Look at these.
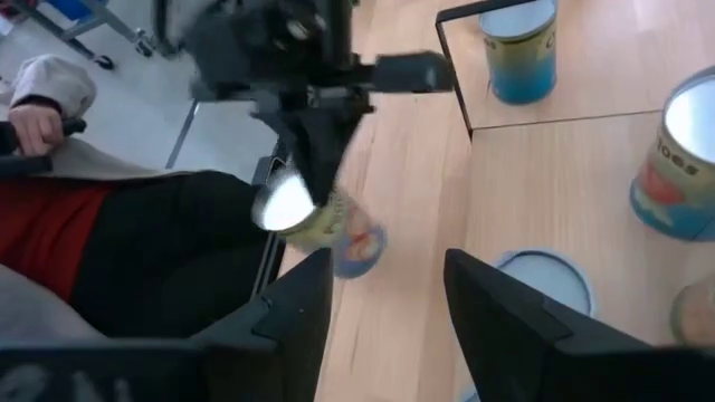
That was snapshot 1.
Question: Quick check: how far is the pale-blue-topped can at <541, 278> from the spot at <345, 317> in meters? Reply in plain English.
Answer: The pale-blue-topped can at <541, 278> and the spot at <345, 317> sit about 0.210 m from each other.

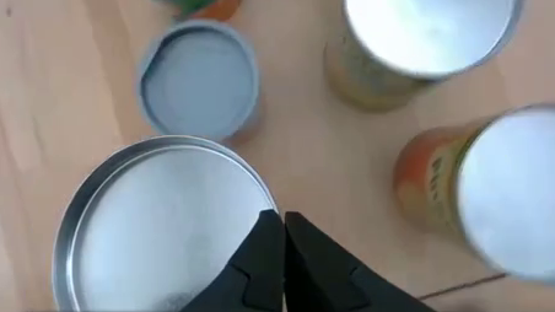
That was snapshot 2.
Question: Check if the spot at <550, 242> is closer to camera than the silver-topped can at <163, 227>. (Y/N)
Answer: N.

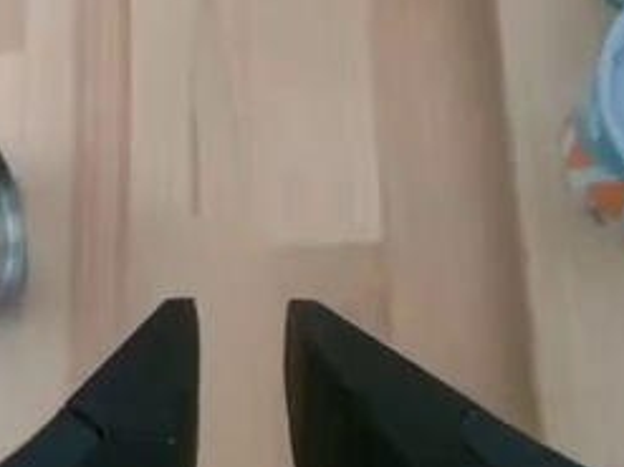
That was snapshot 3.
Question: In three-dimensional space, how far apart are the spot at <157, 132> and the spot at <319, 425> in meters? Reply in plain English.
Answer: Measured in 3D, the distance from the spot at <157, 132> to the spot at <319, 425> is 0.239 m.

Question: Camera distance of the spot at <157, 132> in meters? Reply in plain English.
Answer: The distance between the camera and the spot at <157, 132> comes out to 0.315 m.

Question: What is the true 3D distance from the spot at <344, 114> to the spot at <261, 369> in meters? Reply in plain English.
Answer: The segment joining the spot at <344, 114> and the spot at <261, 369> has a length of 0.097 m.

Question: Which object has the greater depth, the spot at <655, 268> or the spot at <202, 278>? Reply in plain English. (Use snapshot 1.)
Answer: Of the spot at <655, 268> and the spot at <202, 278>, the camera is farther from the spot at <202, 278>.

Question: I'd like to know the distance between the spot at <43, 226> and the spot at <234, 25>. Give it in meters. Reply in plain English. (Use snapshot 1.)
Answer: Going straight from the spot at <43, 226> to the spot at <234, 25> covers 0.569 m.

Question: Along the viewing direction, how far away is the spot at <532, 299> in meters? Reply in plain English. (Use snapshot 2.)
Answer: Along the camera's viewing axis, the spot at <532, 299> is 0.285 m out.

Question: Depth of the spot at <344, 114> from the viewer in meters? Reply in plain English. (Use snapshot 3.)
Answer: Looking through the camera, the spot at <344, 114> is about 0.307 m away.

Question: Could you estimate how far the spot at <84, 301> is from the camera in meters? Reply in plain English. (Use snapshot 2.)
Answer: The spot at <84, 301> sits 0.117 m from the camera.

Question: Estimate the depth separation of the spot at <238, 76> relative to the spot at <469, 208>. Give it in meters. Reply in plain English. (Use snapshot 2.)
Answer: The additional distance from the camera to the spot at <238, 76>, beyond the spot at <469, 208>, is 0.045 m.

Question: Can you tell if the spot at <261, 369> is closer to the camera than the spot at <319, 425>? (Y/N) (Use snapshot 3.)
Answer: N.

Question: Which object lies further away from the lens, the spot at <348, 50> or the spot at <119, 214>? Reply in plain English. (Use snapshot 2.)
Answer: When the spot at <348, 50> and the spot at <119, 214> are compared by camera distance, the farther is the spot at <348, 50>.

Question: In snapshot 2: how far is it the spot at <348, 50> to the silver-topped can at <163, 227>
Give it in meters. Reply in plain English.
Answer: The distance of the spot at <348, 50> from the silver-topped can at <163, 227> is about 0.120 m.

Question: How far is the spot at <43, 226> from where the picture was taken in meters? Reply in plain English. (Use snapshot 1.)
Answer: The distance from the camera to the spot at <43, 226> is 0.543 m.

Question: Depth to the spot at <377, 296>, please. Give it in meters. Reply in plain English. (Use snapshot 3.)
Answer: Seen from the camera, the spot at <377, 296> lies at a depth of 0.296 m.

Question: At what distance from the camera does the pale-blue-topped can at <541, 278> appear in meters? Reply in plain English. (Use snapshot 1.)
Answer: The distance between the camera and the pale-blue-topped can at <541, 278> comes out to 0.234 m.

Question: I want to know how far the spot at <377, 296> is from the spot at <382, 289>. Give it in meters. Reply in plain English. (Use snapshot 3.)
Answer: The direct distance between the spot at <377, 296> and the spot at <382, 289> works out to 0.003 m.

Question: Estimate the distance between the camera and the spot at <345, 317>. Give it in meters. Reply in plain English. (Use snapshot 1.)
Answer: In camera coordinates, the spot at <345, 317> has a depth of 0.383 m.

